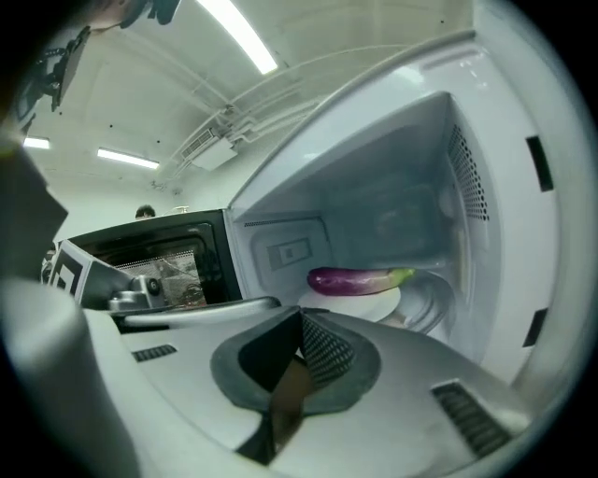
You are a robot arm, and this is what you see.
- Is point (412, 225) set back farther from the camera than point (177, 174)?
- No
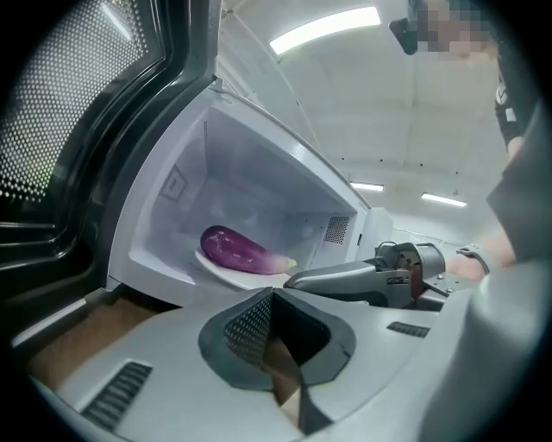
- Is point (171, 298) set back farther from the camera than point (298, 206)?
- No
